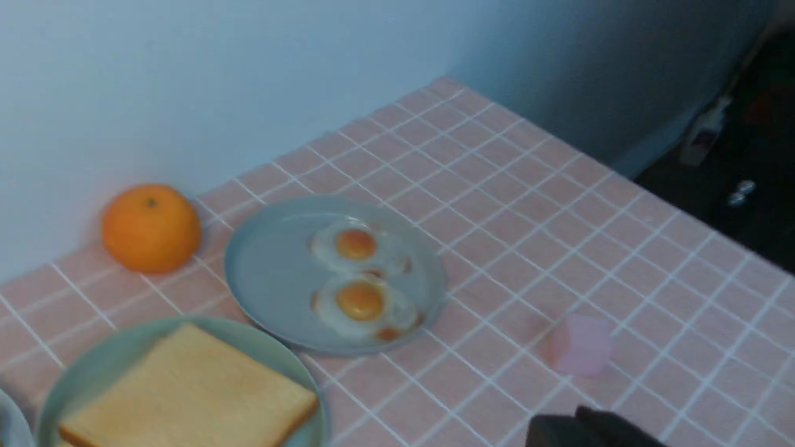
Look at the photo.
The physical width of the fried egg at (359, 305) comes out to 9 centimetres.
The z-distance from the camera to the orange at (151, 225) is 58 centimetres.
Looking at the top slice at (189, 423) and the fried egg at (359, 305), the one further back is the fried egg.
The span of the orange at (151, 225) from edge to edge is 8 centimetres.
